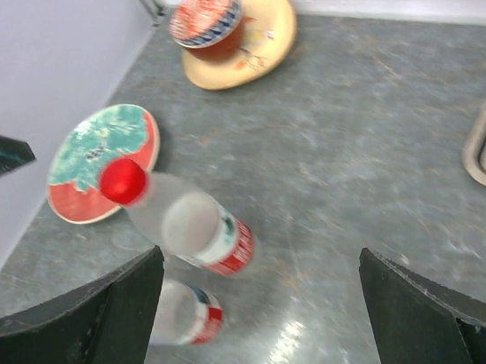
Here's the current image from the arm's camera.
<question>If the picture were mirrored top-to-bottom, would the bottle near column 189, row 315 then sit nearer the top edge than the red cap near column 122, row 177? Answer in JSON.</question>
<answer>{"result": "yes"}</answer>
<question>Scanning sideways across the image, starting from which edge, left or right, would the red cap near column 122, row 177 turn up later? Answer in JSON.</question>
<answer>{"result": "right"}</answer>
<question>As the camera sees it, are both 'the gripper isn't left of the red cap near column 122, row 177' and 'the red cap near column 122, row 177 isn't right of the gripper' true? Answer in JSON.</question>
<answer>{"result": "yes"}</answer>
